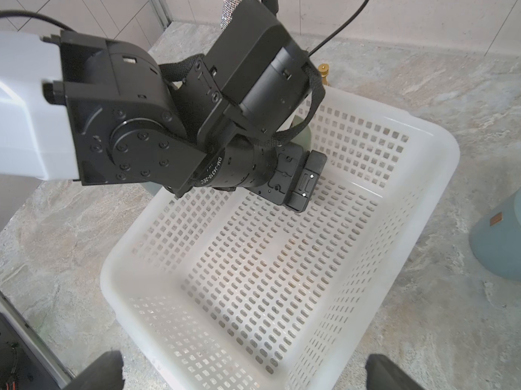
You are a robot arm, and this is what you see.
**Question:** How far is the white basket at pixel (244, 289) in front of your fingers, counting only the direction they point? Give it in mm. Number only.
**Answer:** 212

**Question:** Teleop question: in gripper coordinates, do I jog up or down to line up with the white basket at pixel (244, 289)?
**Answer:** down

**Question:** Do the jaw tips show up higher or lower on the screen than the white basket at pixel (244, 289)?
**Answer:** lower

